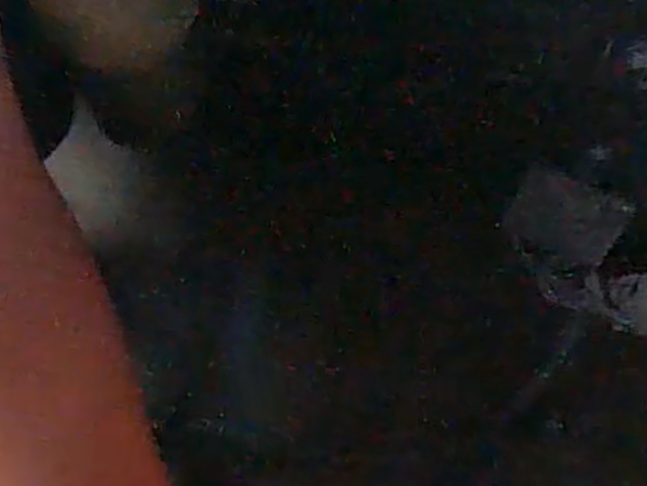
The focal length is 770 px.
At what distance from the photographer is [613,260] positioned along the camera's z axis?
1.039ft

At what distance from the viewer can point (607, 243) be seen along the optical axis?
315 millimetres

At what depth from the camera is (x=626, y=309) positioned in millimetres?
318

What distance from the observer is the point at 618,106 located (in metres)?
0.295
